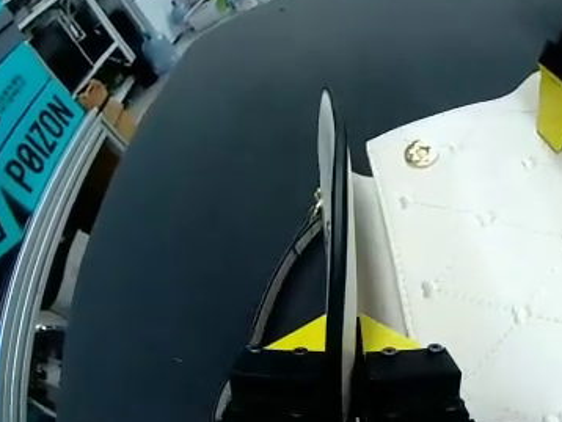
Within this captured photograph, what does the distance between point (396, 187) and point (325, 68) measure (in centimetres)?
19.8

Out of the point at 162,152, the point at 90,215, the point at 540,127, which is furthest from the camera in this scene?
the point at 90,215

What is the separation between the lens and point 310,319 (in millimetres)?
182

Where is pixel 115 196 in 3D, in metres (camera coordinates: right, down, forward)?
(-0.211, -0.016, 0.383)

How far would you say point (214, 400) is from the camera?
0.181 metres

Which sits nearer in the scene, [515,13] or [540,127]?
[540,127]

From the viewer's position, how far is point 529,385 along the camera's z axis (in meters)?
0.090

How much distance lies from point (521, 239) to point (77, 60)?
3646mm

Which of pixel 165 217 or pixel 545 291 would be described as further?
pixel 165 217

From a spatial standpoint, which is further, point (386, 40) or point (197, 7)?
point (197, 7)

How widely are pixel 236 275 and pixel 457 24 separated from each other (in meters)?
0.319

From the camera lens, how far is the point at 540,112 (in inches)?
4.73

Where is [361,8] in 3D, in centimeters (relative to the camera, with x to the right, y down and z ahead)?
(9.6, -26.8, 37.2)

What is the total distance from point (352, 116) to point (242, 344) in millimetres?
189

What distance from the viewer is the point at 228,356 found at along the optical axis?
194mm

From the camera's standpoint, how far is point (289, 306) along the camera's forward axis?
193 mm

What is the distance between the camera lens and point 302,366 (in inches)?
3.32

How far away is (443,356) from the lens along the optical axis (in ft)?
0.256

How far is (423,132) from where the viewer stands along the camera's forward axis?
7.07 inches

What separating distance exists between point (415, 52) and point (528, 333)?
0.871ft

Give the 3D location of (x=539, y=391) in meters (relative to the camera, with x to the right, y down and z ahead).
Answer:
(0.096, 0.074, 0.086)

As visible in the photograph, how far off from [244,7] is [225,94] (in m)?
3.504

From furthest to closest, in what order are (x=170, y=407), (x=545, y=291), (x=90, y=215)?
(x=90, y=215) → (x=170, y=407) → (x=545, y=291)
